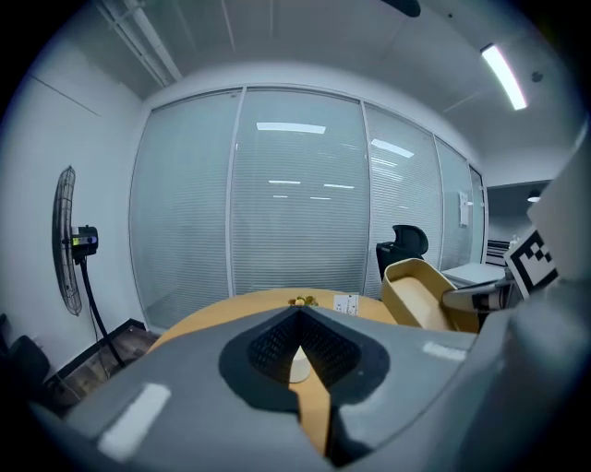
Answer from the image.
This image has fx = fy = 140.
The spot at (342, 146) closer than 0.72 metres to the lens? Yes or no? No.
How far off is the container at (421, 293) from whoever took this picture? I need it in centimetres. Somewhere near 19.0 centimetres.
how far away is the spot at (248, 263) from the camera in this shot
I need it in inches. The depth is 37.2 inches.
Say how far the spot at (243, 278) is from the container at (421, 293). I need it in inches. approx 39.0 inches
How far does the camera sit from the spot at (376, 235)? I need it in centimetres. Approximately 102.3 centimetres.
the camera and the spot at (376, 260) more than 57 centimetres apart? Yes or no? Yes.
